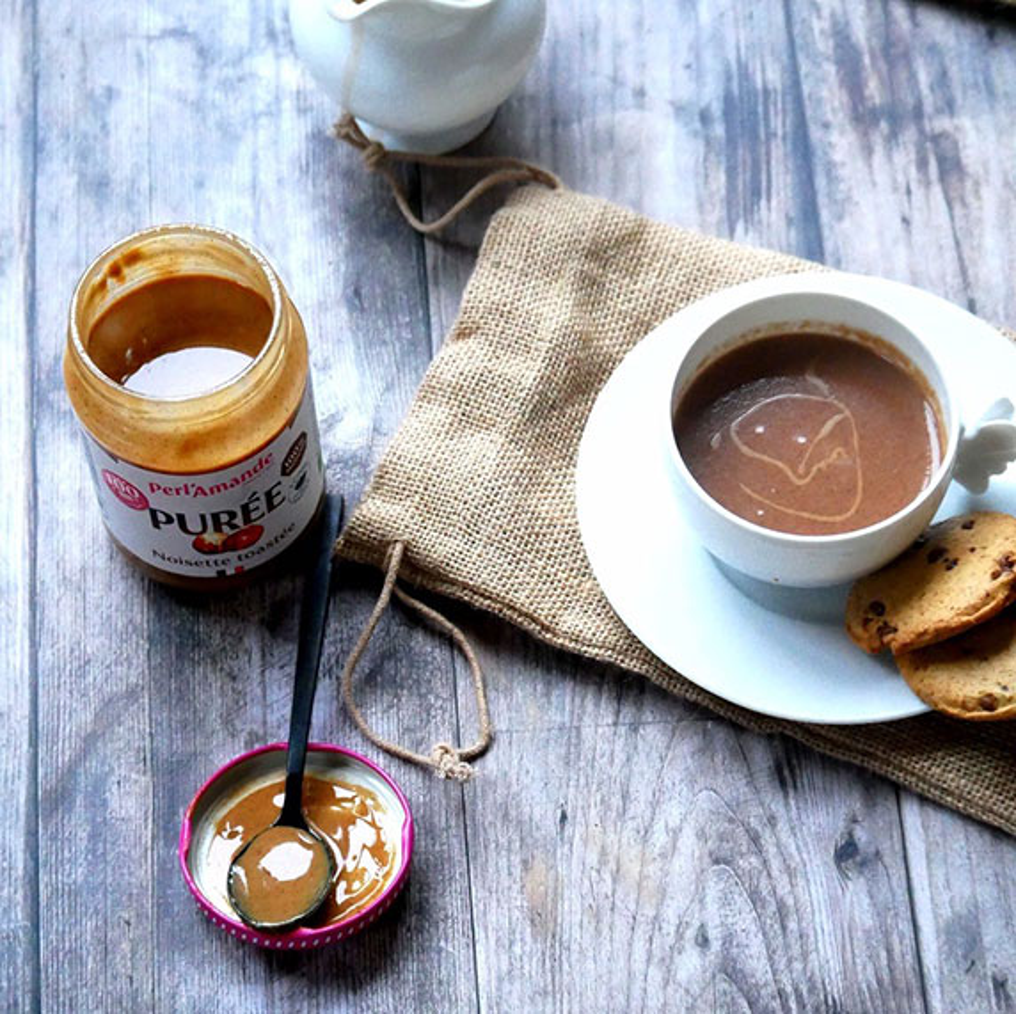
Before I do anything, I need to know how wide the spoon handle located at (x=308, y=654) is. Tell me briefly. From the image, the width of the spoon handle located at (x=308, y=654) is estimated at 0.007m.
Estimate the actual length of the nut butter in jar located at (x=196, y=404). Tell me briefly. The physical length of the nut butter in jar located at (x=196, y=404) comes to roughly 0.108m.
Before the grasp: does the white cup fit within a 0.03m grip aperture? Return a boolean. False
